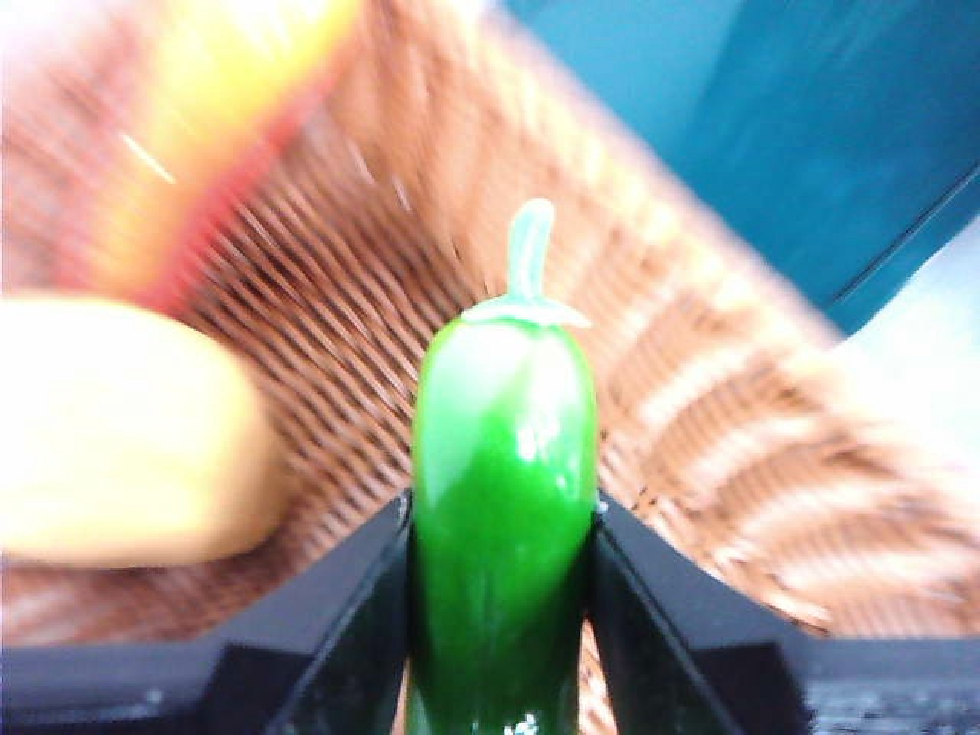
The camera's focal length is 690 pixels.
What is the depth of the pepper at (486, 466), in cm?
10.7
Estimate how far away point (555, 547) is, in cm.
10.2
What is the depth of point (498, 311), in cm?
11.0
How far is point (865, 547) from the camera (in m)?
0.167
